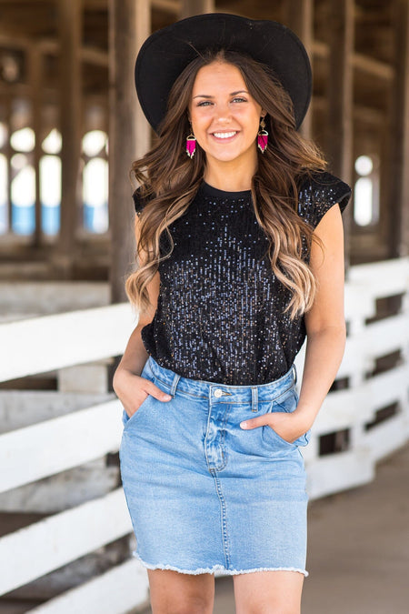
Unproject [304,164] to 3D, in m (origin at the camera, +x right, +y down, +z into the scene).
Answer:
(0.21, -0.30, 3.25)

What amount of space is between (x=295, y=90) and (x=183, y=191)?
1.23 feet

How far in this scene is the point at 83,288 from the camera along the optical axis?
31.5 ft

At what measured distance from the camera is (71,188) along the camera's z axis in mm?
15846

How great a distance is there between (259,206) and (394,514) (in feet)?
14.3

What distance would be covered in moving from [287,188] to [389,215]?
9474mm

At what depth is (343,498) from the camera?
7713 mm

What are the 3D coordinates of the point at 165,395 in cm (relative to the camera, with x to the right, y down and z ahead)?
(-8, 18, 314)

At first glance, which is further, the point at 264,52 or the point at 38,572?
the point at 38,572

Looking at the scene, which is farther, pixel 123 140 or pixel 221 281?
pixel 123 140

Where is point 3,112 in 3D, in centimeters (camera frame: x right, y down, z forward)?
(-313, -302, 2425)

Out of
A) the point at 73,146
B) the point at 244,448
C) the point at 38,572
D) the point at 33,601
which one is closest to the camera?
the point at 244,448

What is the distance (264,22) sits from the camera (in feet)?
10.6

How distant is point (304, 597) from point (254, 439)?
267 cm

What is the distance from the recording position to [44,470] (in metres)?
4.62

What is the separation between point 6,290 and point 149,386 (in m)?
7.14

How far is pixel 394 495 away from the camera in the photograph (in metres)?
7.87

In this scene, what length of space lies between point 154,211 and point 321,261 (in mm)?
384

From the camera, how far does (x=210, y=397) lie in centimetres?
305

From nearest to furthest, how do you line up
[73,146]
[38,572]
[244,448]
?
1. [244,448]
2. [38,572]
3. [73,146]

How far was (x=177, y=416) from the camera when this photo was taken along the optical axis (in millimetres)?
3086

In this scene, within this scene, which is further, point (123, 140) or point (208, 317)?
point (123, 140)

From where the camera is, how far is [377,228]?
38519mm
